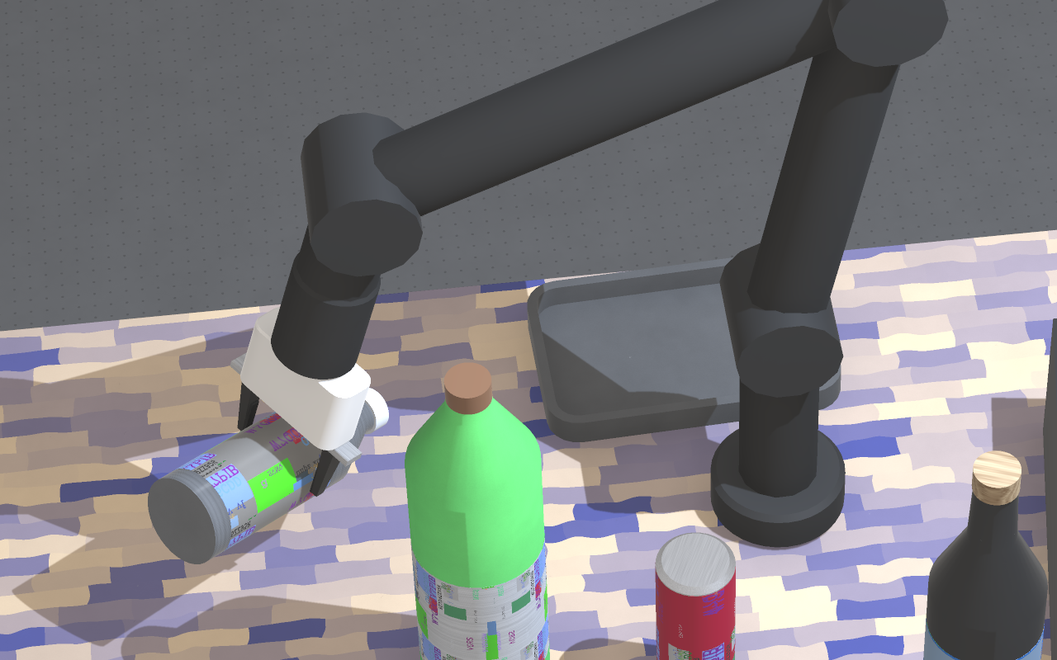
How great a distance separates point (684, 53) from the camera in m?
2.679

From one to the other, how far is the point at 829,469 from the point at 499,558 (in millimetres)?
329

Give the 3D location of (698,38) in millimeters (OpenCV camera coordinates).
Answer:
(106, -182, 2678)

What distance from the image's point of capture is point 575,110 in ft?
8.866

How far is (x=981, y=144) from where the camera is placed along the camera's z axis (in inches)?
161.86

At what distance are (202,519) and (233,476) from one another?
3.7cm

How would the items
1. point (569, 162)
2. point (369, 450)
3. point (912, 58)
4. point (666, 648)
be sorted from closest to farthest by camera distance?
point (912, 58) < point (666, 648) < point (369, 450) < point (569, 162)

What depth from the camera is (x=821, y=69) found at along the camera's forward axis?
2706 mm

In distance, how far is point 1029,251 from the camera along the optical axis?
3.188 meters

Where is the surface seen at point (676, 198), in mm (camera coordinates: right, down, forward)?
(140, -125, 4077)

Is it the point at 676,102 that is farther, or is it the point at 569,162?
the point at 569,162

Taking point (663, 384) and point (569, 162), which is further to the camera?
point (569, 162)

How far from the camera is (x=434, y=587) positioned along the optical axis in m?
2.814

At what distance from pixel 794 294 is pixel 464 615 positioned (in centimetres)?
30.4

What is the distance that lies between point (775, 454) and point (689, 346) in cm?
19.5

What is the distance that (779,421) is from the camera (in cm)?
293.3

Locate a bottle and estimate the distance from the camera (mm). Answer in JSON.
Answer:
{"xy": [477, 528], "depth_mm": 2751}

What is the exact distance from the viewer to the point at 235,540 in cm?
289.0
